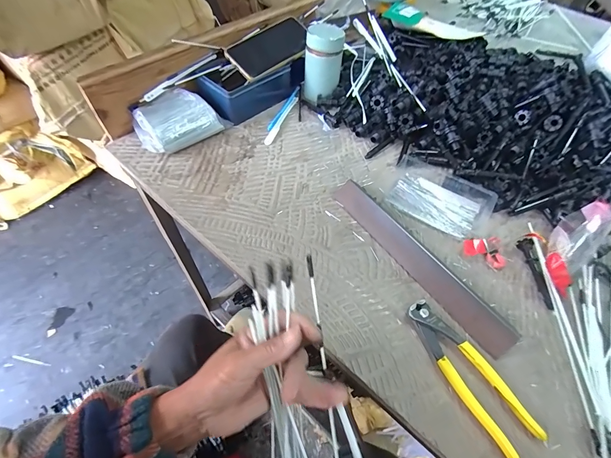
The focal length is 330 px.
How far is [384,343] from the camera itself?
360mm

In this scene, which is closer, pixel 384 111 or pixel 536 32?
pixel 384 111

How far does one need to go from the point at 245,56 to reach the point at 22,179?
1279 mm

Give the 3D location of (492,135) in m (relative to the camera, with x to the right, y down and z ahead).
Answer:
(0.310, -0.155, 0.537)

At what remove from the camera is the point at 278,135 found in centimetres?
57.2

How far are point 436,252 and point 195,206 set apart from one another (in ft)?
1.113

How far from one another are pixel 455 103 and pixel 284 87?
311 millimetres

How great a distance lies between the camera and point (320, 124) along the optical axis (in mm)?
593

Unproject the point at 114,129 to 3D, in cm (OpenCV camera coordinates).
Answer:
(-31.2, -16.3, 55.2)

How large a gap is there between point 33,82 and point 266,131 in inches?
44.98

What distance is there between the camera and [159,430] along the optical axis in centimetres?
26.8

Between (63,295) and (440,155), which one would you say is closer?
(440,155)

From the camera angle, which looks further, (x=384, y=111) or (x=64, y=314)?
(x=64, y=314)

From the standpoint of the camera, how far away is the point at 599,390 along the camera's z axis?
0.336 meters

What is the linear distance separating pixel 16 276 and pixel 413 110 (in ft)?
5.274

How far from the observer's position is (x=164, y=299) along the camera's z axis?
1267mm

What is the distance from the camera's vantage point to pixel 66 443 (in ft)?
0.883

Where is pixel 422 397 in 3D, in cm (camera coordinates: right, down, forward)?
(11.9, 17.1, 32.9)

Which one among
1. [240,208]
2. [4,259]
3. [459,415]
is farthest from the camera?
[4,259]

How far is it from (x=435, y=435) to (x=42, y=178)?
6.098 ft

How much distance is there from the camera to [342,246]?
43.5 centimetres

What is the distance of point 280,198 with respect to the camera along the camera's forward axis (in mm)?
482

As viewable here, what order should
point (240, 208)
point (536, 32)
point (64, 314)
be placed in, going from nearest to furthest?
1. point (240, 208)
2. point (536, 32)
3. point (64, 314)
